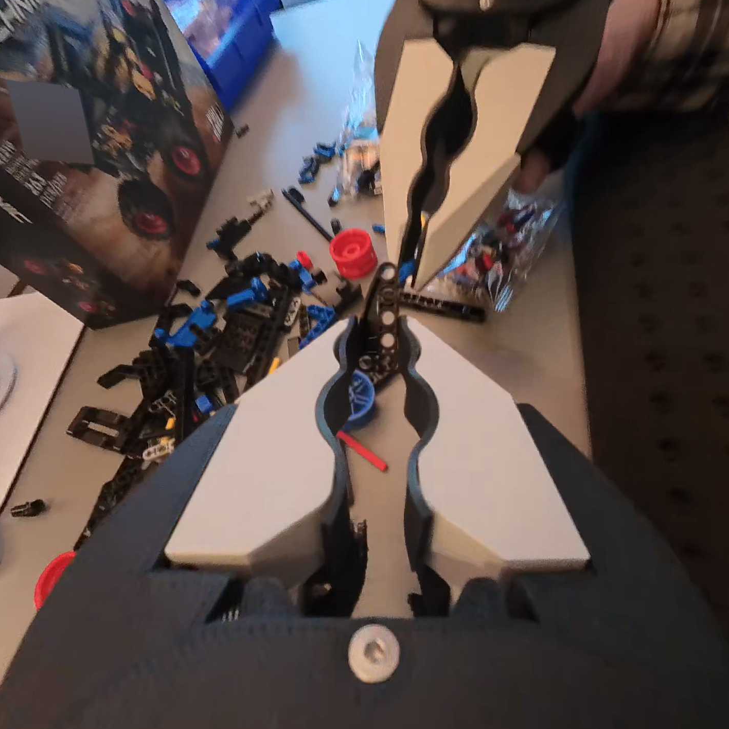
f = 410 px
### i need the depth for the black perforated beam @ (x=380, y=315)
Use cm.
14.8

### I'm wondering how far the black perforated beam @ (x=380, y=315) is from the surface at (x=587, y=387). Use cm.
12.8

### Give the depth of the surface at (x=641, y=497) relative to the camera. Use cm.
16.9

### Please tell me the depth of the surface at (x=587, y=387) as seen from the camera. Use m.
0.209

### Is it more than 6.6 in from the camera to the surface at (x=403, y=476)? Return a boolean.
true

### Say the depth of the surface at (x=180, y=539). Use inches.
2.6

